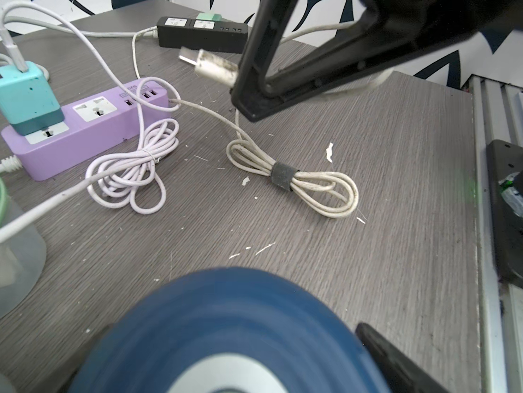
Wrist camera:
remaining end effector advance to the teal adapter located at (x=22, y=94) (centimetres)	15
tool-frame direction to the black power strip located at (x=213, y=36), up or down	up
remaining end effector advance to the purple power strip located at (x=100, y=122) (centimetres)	18
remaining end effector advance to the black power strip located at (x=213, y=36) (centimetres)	42
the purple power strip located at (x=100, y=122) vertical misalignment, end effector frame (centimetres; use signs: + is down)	-5
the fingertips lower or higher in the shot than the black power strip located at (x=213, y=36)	lower
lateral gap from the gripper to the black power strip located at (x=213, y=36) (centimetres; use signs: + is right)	-3
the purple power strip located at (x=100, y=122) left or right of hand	left
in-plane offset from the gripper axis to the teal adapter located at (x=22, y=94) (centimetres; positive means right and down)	-18, -7
